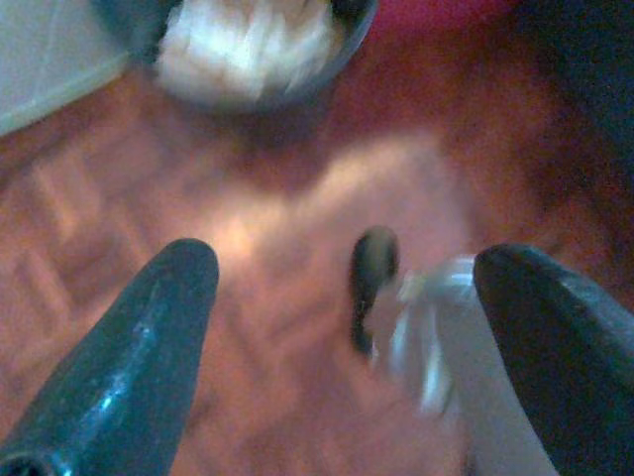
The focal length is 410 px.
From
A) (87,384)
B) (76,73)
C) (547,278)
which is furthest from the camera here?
(76,73)

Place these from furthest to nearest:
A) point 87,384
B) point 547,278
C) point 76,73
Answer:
point 76,73
point 547,278
point 87,384

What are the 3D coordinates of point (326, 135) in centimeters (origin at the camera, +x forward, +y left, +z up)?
(65.0, -1.7, 16.7)

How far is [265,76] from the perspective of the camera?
0.46 m

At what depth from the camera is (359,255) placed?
62.6cm

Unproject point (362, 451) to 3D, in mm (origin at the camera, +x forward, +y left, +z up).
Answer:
(624, -73, -333)

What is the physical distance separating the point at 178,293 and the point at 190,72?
1.458 feet

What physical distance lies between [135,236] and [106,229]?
4.8cm

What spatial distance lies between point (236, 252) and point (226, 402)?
0.23 m

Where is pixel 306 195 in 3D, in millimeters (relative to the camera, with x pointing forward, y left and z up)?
(646, 15, 68)

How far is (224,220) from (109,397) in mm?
600

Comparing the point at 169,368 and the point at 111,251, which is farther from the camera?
the point at 111,251

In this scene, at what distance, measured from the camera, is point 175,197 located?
0.64 m

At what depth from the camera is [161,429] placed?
66 mm

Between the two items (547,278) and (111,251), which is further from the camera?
(111,251)

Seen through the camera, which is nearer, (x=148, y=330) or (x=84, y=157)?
(x=148, y=330)

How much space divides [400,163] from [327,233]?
16.6 centimetres

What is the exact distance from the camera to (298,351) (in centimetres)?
63.3

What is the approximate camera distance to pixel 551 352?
0.07 m

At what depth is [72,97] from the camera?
0.63 meters

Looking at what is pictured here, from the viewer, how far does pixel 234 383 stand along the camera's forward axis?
2.058ft

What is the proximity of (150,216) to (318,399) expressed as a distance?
1.291 feet

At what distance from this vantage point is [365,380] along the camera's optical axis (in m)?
0.64
